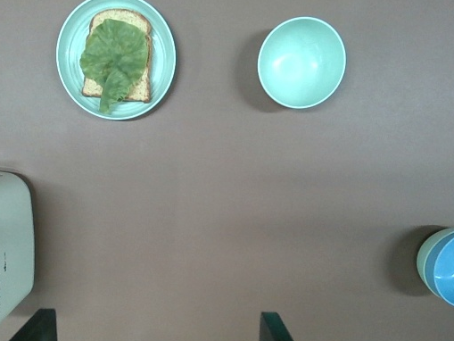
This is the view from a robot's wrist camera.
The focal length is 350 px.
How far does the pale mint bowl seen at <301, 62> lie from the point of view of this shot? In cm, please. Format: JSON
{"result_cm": 57.0}

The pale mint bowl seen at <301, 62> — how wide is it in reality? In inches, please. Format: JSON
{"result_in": 5.3}

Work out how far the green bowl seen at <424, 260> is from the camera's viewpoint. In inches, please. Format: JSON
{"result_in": 23.3}

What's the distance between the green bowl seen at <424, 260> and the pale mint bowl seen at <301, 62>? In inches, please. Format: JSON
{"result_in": 15.7}

